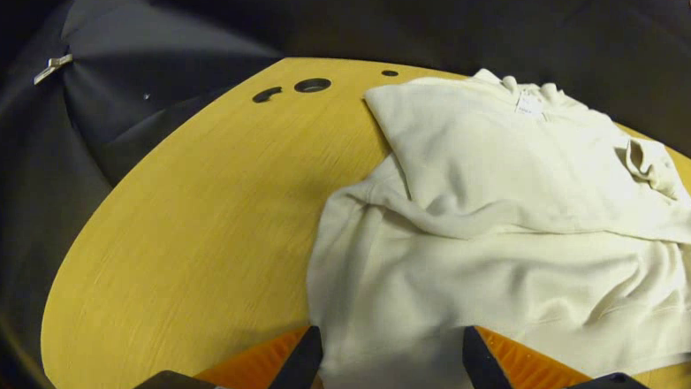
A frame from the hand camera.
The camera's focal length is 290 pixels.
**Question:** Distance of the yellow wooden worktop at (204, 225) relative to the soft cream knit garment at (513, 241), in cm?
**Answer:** ~25.2 cm.

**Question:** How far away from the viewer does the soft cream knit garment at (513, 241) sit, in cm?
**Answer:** ~18.1 cm.

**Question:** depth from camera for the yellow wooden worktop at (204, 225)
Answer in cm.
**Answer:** ~22.4 cm.

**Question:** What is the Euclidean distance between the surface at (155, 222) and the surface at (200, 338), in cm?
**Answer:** ~14.0 cm.

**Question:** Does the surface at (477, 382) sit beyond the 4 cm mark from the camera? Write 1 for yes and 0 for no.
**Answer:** 1

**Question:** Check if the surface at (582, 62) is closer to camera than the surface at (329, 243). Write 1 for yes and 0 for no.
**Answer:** 0

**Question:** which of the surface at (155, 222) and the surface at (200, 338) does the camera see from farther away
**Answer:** The surface at (155, 222).

